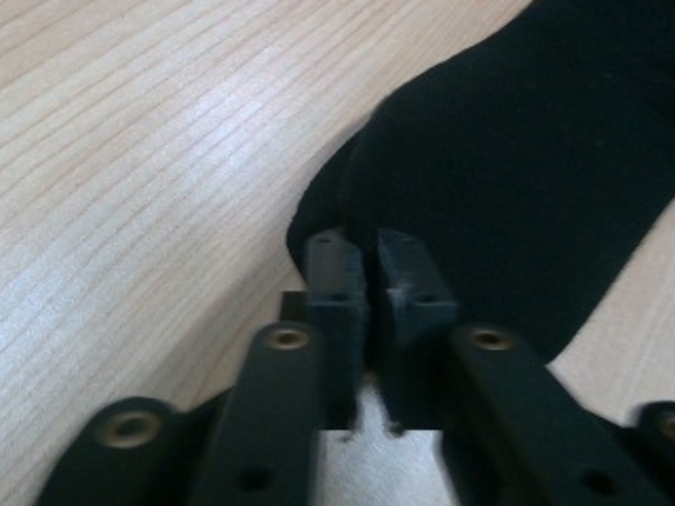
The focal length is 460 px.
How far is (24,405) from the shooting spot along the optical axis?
93 mm

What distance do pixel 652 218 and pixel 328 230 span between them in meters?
0.123

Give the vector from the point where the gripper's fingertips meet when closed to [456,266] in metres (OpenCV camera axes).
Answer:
(0.025, -0.003, 0.007)

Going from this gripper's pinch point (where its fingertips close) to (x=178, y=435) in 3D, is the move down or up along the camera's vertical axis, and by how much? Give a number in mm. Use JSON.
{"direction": "down", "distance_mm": 17}

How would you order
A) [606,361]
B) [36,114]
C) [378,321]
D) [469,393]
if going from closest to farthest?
[469,393] → [378,321] → [36,114] → [606,361]

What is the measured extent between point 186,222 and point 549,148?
0.390 feet

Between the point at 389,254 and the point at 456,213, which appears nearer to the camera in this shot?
the point at 389,254

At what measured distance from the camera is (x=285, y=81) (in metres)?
0.142

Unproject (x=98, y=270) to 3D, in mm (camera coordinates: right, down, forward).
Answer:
(-57, 4, 106)

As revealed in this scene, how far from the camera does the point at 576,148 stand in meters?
0.159

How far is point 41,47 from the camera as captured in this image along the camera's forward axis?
0.123m

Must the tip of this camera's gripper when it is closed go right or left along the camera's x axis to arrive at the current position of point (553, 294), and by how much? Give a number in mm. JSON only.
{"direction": "right", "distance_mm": 53}

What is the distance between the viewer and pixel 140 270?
0.109m

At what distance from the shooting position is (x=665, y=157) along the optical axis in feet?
0.560

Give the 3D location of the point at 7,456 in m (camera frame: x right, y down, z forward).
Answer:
(-0.067, 0.041, 0.089)

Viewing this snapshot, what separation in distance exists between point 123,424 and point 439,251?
0.280 ft

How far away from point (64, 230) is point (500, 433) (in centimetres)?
10.4

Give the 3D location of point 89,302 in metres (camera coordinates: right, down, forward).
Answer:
(-0.058, 0.012, 0.103)

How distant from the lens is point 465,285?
0.118m

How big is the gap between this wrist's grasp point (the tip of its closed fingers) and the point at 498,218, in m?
0.048

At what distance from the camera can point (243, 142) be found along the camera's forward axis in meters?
0.130

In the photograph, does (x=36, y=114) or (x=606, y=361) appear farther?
(x=606, y=361)

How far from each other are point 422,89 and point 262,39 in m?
0.054

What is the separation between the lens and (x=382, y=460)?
10.9cm

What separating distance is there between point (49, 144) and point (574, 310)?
0.147m

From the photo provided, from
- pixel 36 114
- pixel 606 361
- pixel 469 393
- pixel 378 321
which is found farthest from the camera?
pixel 606 361

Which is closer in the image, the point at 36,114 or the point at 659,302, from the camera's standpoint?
the point at 36,114
